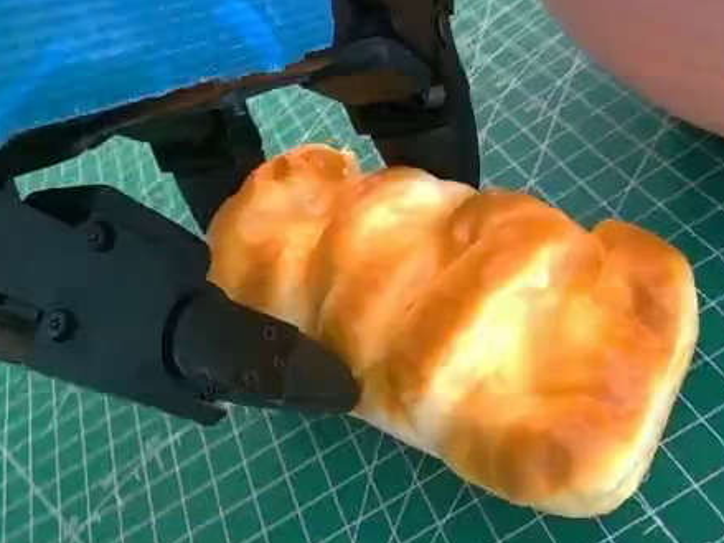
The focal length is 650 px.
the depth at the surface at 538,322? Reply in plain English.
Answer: The surface at 538,322 is at a depth of 4.4 in.
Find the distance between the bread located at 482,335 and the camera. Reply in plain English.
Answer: The bread located at 482,335 lies at roughly 4.3 in from the camera.
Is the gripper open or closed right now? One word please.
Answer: Open
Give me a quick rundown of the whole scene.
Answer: A golden-brown, bread-like loaf sits between the black fingers of a robotic gripper, above a green cutting mat with a white grid. A shiny blue surface fills the upper left. A smooth pinkish object is partly visible in the top right corner.
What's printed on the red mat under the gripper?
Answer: The mat is green, not red, and it has white grid lines on it.
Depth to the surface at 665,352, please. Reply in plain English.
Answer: The estimated depth of the surface at 665,352 from the camera is 4.2 in.
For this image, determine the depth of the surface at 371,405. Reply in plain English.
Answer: The surface at 371,405 appears at a camera distance of 4.8 in.
